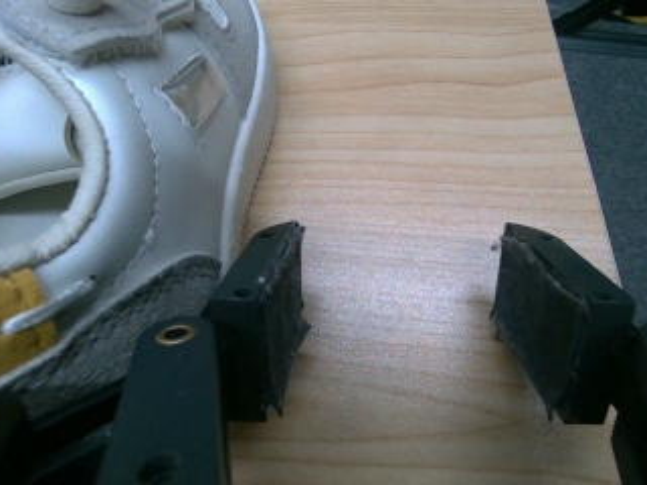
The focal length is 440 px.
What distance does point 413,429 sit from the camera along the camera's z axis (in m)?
0.094

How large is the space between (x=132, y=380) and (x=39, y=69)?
4.9cm

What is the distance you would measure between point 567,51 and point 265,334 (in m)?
1.215

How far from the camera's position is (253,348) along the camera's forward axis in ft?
0.225

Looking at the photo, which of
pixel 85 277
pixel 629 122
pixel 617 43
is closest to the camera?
pixel 85 277

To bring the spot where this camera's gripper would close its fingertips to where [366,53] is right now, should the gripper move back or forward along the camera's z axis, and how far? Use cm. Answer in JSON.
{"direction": "forward", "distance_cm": 4.5}

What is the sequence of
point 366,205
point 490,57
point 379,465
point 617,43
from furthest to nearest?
point 617,43
point 490,57
point 366,205
point 379,465

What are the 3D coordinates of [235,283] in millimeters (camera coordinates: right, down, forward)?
(-14, 7, 72)

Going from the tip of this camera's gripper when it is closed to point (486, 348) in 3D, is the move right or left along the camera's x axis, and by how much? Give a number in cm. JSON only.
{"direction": "right", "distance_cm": 2.0}

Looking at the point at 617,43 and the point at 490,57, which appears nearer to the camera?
the point at 490,57

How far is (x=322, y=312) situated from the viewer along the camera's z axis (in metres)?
0.109

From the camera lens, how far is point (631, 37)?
1019mm

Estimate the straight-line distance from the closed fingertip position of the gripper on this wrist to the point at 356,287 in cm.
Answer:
1.2

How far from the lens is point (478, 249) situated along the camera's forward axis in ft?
0.374

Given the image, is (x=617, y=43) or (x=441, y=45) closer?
(x=441, y=45)

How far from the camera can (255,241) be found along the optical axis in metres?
0.088

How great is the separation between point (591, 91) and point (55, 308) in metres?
1.147

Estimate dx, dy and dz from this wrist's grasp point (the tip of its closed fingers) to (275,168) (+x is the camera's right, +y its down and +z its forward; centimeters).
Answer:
(-3.3, -2.8, 2.1)

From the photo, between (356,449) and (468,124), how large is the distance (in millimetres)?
100

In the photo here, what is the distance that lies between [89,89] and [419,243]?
0.080m

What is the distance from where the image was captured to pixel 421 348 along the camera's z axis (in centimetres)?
10.3

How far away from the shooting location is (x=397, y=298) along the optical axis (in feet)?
0.359

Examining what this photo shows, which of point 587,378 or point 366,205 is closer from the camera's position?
point 587,378

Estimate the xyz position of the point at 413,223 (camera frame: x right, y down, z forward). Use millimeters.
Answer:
(25, -5, 120)

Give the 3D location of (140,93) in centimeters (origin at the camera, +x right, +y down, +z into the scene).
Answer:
(-3.0, -2.5, 7.7)

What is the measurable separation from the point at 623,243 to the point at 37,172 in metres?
0.899

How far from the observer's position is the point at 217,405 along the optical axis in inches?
2.07
